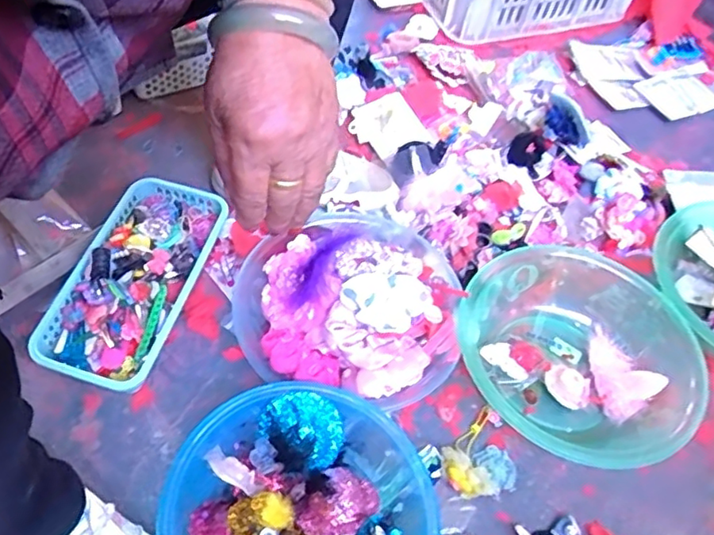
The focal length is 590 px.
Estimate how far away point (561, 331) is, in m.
0.576
